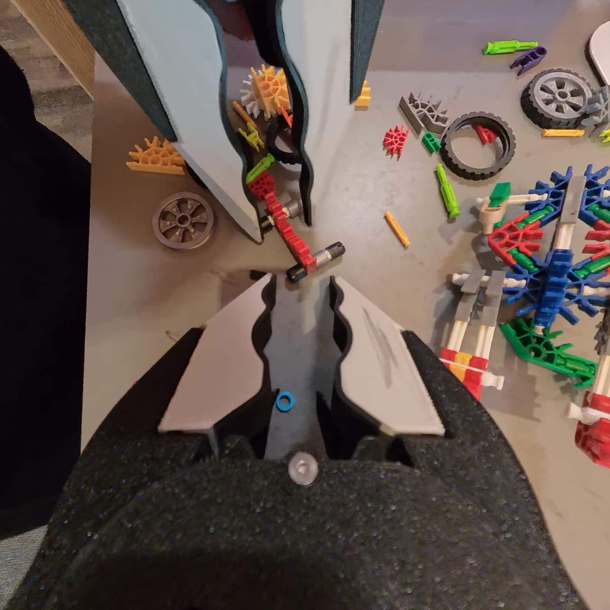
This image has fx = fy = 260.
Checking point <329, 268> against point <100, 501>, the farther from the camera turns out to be point <329, 268>.
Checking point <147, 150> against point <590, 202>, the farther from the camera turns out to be point <147, 150>.
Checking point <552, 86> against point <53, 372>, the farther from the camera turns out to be point <552, 86>.
